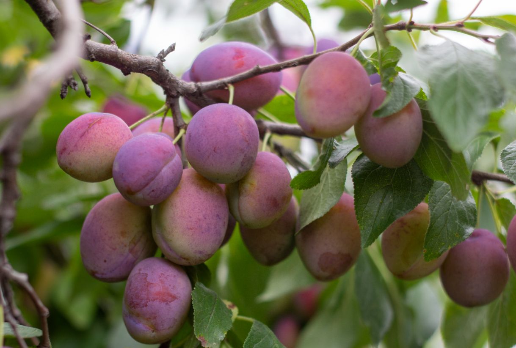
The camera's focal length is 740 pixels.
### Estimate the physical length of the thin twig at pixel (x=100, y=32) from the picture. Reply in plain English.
The actual length of the thin twig at pixel (x=100, y=32) is close to 2.4 cm.

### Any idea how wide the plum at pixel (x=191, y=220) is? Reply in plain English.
From the image, the width of the plum at pixel (x=191, y=220) is estimated at 4.0 cm.

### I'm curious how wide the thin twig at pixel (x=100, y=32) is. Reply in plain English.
For the thin twig at pixel (x=100, y=32), the width is 0.2 cm.

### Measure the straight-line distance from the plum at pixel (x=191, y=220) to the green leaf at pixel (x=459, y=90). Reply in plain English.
A string stretched from the plum at pixel (x=191, y=220) to the green leaf at pixel (x=459, y=90) would measure 15.0 cm.

